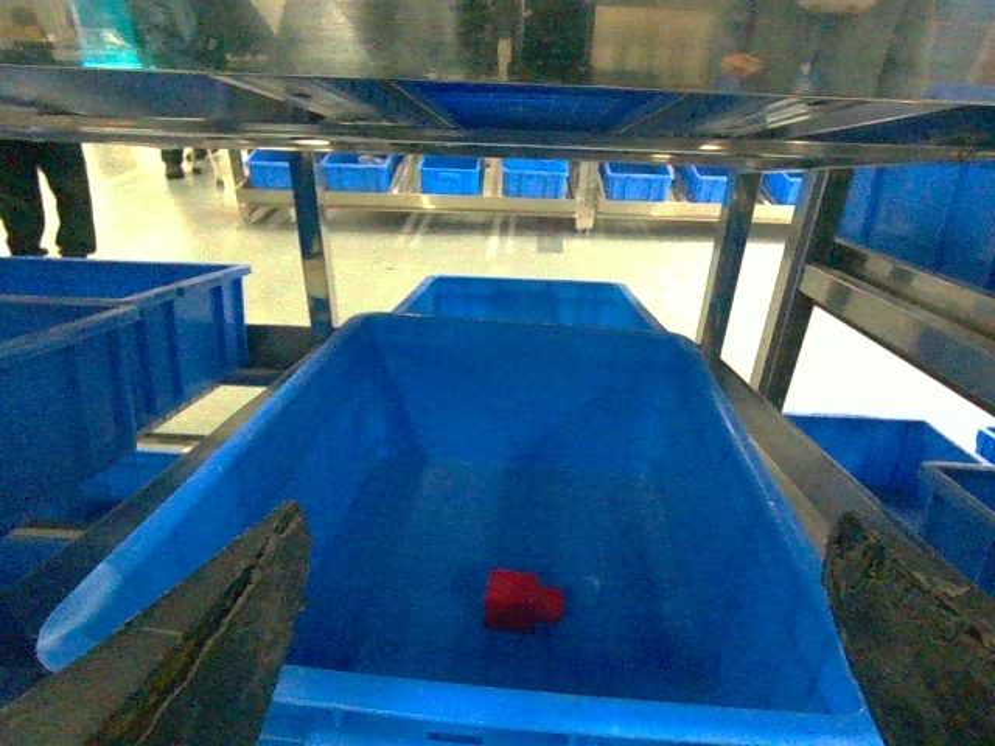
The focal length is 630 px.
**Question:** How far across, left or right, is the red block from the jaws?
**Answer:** 0.1 cm to the left

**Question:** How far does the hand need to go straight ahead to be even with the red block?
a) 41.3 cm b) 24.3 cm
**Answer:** b

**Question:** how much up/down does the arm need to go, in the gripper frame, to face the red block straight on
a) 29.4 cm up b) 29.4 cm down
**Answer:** b

